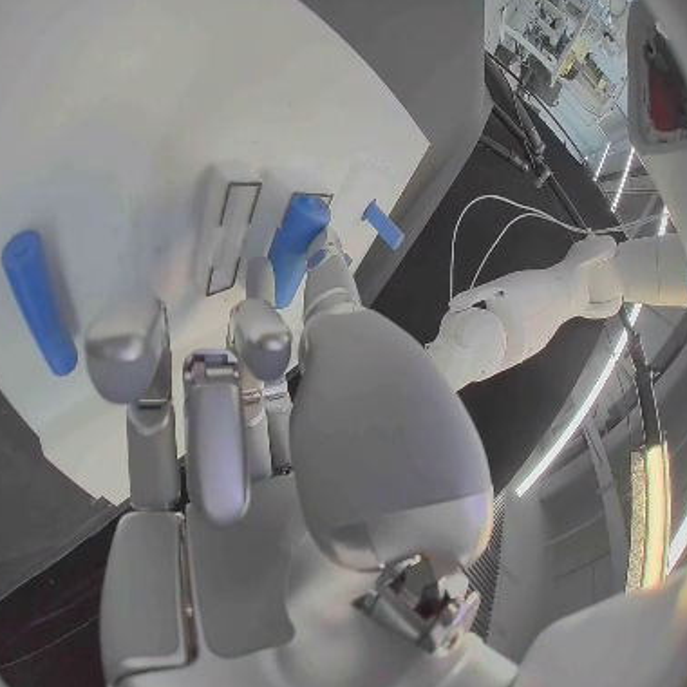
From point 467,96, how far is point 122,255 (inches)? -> Straight-line distance, point 467,96 to point 122,255: 16.7 in.
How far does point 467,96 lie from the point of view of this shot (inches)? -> Relative to the camera, point 467,96 sits at a depth of 10.3 in.
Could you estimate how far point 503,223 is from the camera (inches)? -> The photo places point 503,223 at a depth of 22.9 in.
